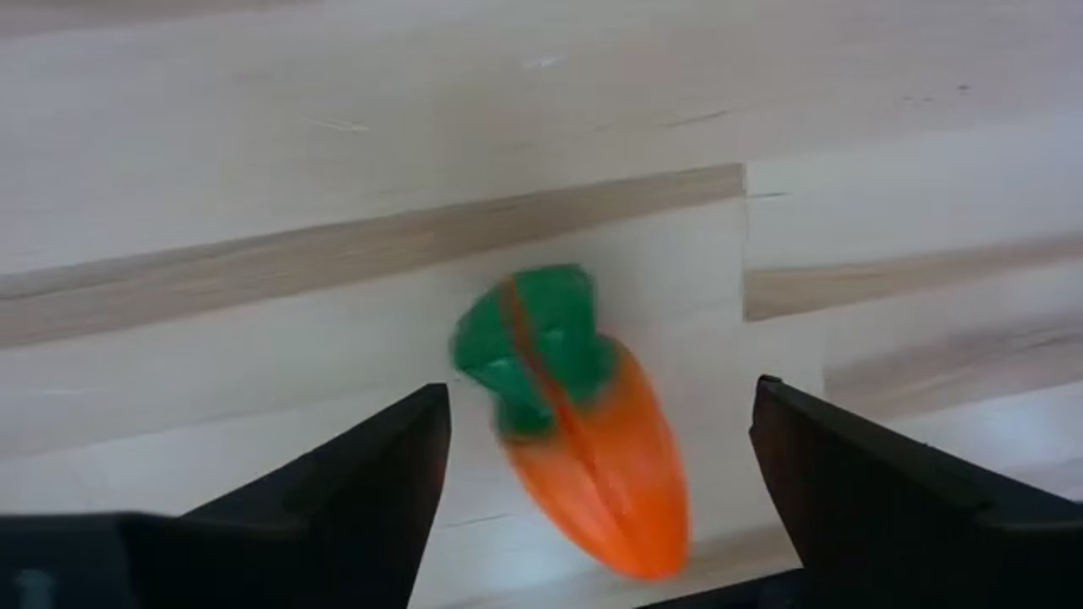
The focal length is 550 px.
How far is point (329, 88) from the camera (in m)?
0.115
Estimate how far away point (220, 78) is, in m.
0.111
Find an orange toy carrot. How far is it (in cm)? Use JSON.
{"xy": [584, 433], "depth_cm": 11.3}
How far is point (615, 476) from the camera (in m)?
0.113
